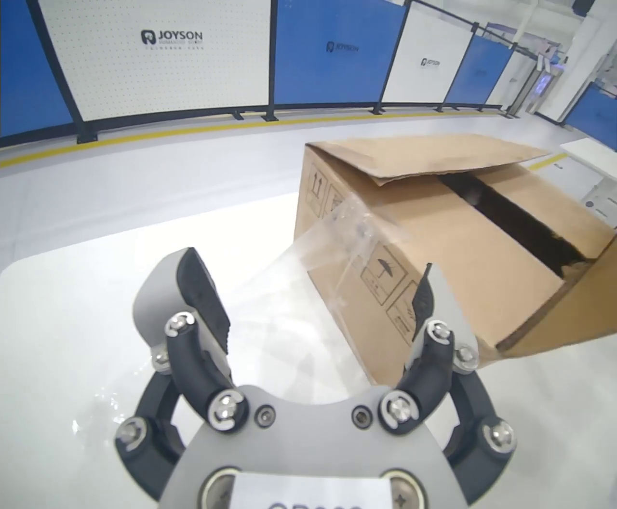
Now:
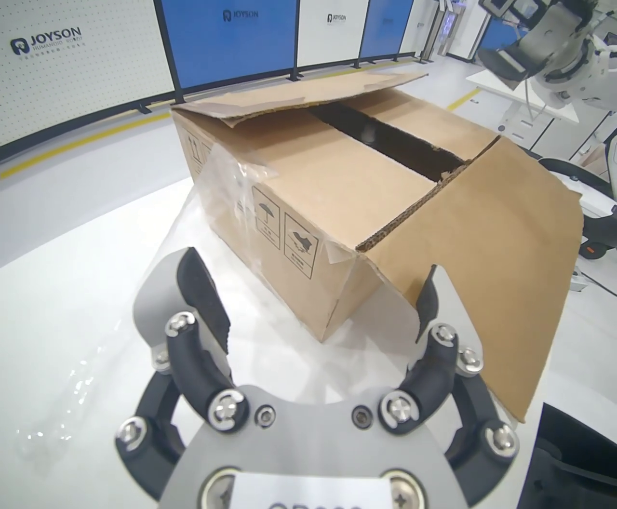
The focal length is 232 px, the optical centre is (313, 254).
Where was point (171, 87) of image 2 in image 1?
[266, 102]
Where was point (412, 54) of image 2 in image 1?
[499, 107]
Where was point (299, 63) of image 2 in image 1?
[383, 99]
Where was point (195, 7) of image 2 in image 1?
[304, 35]
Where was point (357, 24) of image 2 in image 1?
[449, 71]
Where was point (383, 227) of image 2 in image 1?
[520, 327]
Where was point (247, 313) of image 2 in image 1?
[315, 348]
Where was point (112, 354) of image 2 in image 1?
hidden
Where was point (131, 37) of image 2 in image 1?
[244, 51]
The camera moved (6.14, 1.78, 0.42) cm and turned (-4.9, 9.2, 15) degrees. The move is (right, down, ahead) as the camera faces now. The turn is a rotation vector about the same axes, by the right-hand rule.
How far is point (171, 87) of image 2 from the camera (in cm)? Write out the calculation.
Match in image 1: (266, 102)
Lens distortion: too large to triangulate
Estimated depth ≈ 186.4 cm
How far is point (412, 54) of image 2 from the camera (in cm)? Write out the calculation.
Match in image 1: (499, 107)
Lens distortion: too large to triangulate
Estimated depth ≈ 451.4 cm
